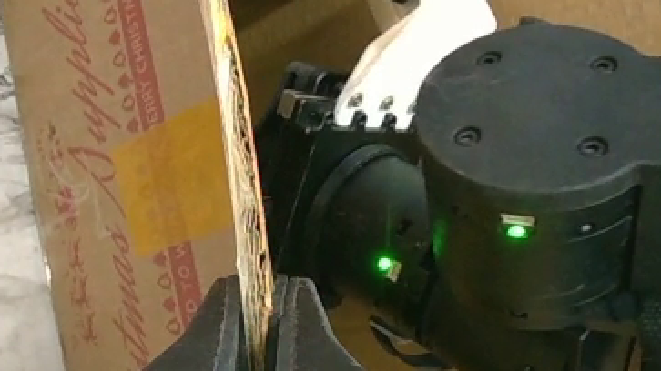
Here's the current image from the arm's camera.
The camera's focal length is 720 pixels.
Q: Along the gripper's pointing direction, how far is the fingertip plane from the cardboard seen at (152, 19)? In mm, please. Answer in a sentence.
A: The forward distance from the fingertips along the tool axis to the cardboard is 115 mm.
Q: What is the lateral distance, with direction, from the gripper tips to the cardboard? In mm, please. Answer in a sentence.
A: Measured left/right from the fingertips, the cardboard sits 42 mm to the left.
